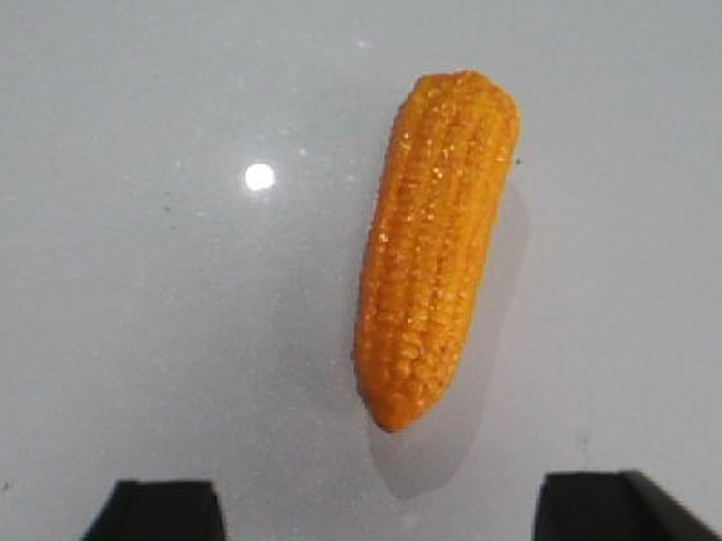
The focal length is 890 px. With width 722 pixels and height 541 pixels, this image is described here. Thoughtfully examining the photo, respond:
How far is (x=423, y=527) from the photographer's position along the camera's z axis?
11.68 inches

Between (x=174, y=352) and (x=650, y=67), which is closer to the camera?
(x=174, y=352)

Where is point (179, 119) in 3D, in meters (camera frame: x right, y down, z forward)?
(-0.075, -0.062, 0.371)

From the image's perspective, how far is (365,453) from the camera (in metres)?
0.308

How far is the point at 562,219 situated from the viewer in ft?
1.144

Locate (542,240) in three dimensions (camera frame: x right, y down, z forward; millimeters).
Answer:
(70, -11, 344)

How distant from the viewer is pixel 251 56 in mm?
385

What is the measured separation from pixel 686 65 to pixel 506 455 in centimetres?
18.8

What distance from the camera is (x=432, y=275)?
29.7 cm

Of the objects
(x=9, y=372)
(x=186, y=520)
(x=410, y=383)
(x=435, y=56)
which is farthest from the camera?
(x=435, y=56)

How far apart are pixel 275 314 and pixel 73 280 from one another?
7.8cm

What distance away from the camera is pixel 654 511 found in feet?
0.323

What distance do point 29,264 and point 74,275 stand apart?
0.018 metres

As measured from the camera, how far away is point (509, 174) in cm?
35.8

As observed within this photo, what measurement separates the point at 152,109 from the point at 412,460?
0.182m

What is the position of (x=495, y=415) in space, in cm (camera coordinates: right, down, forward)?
(4.8, 5.2, 31.4)

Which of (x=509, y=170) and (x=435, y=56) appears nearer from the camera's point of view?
(x=509, y=170)

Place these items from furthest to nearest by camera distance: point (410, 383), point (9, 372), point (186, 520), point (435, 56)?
point (435, 56) > point (9, 372) > point (410, 383) > point (186, 520)

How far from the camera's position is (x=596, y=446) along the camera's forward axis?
308 millimetres

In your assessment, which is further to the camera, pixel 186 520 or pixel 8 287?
pixel 8 287

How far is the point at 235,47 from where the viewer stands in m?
0.388

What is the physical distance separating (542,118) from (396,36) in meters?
0.073

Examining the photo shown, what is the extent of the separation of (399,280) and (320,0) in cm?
16.2
